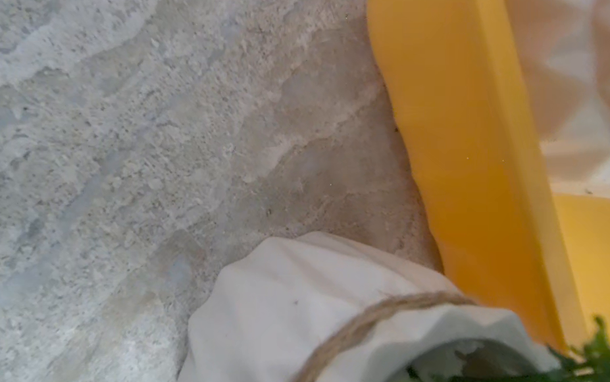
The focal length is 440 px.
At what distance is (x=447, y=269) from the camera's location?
18.4cm

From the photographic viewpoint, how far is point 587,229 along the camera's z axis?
0.233 m

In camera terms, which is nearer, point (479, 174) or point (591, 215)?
point (479, 174)

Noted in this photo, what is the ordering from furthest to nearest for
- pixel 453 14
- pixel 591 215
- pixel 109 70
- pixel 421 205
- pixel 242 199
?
pixel 591 215 > pixel 421 205 > pixel 242 199 > pixel 109 70 > pixel 453 14

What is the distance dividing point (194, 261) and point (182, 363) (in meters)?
0.033

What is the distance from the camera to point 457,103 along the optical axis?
0.416 ft

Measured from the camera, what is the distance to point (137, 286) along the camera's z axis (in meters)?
0.142

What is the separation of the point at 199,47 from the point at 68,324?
0.305 feet

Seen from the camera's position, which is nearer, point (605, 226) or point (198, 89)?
point (198, 89)

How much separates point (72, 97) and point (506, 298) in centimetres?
14.9

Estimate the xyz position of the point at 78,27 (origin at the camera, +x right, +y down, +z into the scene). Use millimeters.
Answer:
(-69, -47, 128)

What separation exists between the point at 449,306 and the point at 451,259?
0.266 ft

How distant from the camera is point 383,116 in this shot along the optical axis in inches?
7.04

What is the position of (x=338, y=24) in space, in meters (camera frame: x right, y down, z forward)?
(0.012, -0.059, 0.166)

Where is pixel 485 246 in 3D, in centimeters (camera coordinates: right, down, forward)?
(5.7, 1.7, 14.8)

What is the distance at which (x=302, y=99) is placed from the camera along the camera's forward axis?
0.162 m

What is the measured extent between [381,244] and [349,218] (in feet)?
0.062

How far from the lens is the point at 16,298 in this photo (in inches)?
5.00

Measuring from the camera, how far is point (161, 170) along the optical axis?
14.3cm

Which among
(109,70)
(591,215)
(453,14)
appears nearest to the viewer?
(453,14)

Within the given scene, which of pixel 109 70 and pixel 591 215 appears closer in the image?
pixel 109 70

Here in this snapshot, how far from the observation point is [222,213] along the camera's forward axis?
15.3 cm

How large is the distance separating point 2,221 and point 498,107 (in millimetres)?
139
